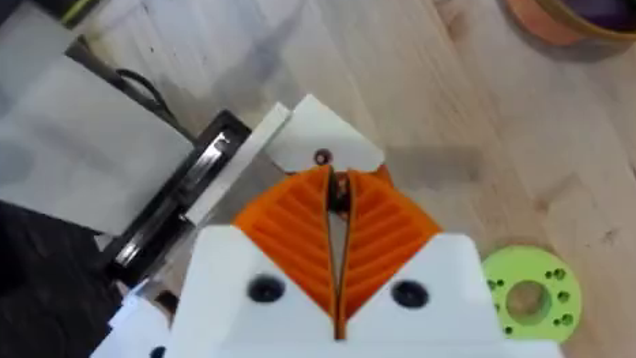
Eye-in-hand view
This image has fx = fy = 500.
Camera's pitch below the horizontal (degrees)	86
